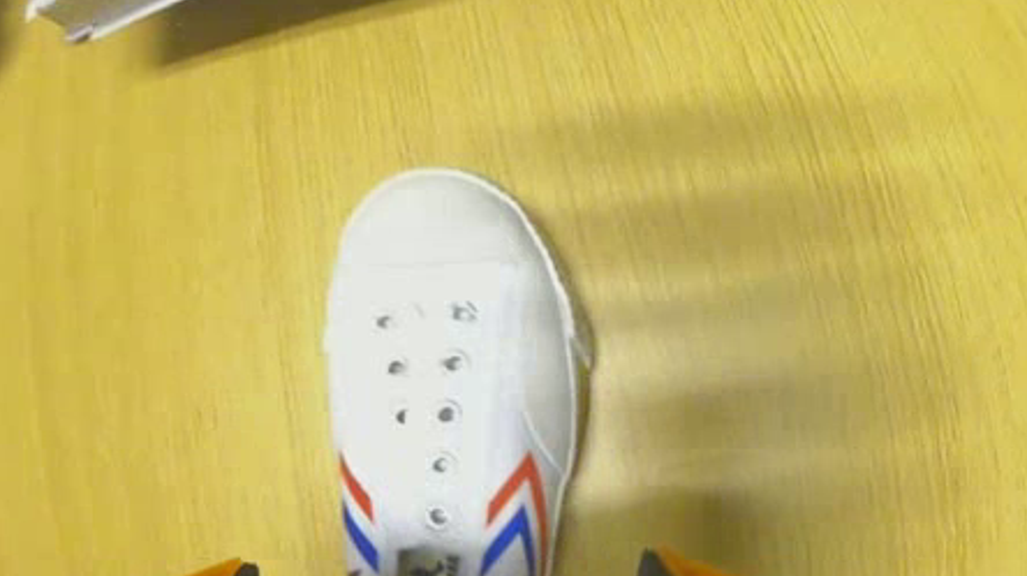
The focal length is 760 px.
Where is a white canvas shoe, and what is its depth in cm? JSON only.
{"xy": [452, 334], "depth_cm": 24.4}
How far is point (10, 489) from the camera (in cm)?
33.6
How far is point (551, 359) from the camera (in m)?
0.243
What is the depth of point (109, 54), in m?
0.387
